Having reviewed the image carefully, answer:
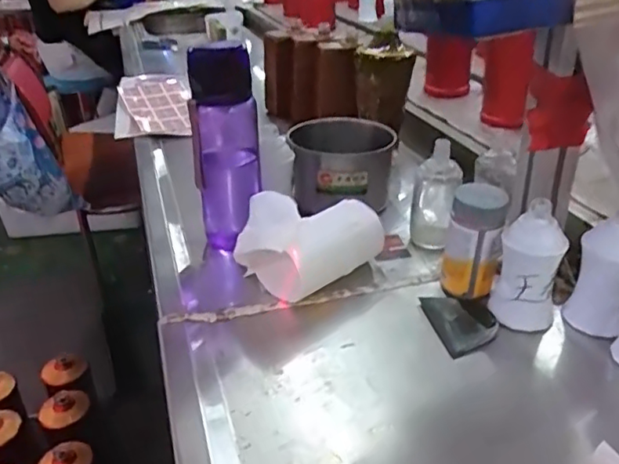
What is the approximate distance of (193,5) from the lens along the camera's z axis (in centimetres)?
201.5

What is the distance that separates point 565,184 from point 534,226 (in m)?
0.094

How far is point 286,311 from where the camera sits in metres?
0.575

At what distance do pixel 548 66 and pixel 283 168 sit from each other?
0.323m

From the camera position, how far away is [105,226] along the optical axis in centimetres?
211.8

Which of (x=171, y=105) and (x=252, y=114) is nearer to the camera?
(x=252, y=114)

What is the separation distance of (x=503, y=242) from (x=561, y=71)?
0.162m

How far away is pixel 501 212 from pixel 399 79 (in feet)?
1.418

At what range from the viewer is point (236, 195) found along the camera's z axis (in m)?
0.684

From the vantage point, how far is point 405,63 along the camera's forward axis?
90.6cm

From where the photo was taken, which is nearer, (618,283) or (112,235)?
(618,283)

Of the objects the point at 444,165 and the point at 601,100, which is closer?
the point at 601,100

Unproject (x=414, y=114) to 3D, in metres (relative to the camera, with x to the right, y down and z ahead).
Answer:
(0.179, -0.200, 0.989)

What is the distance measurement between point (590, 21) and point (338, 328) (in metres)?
0.334

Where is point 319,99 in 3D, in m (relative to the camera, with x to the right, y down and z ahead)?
(0.017, -0.233, 1.025)

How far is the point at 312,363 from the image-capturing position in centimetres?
51.2

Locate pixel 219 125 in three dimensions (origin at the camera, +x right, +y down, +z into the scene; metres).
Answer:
(-0.097, -0.115, 0.632)

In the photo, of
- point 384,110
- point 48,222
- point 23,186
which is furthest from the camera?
point 48,222

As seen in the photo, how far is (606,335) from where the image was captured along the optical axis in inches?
20.55

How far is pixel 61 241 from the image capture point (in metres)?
2.061

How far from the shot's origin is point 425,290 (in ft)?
1.998

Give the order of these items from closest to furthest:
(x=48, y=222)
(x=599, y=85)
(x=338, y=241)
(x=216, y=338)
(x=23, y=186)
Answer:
(x=599, y=85), (x=216, y=338), (x=338, y=241), (x=23, y=186), (x=48, y=222)

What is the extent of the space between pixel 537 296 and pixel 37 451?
83.5 centimetres
